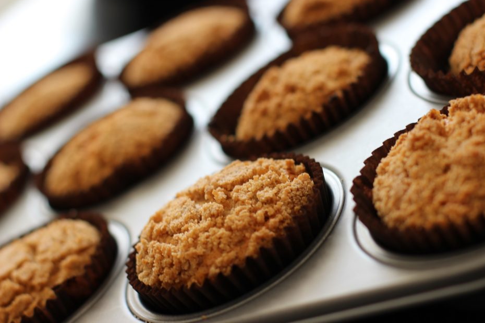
Question: How far from the camera would you say the muffin near column 229, row 232 is? Tell me briefly.
Answer: That's 252mm.

Question: Between the fluted paper liner near column 252, row 265 and point column 106, row 249, which is nearer the lens? Tell me briefly.
Answer: the fluted paper liner near column 252, row 265

Question: how far is it the muffin near column 229, row 232 to the fluted paper liner near column 252, row 265
Tell me briefly.
Answer: It comes to 14mm.

Question: Let me know whether point column 262, row 140 is farther from the camera than 140mm. Return a boolean.
Answer: True

Question: From this vantage point, how far off is point column 324, row 77? Tell me briefly.
Answer: I'd estimate 312mm.

Question: How far is point column 446, row 197 away from point column 324, row 77? Tell me briefly.
Answer: Roughly 102mm in a straight line.

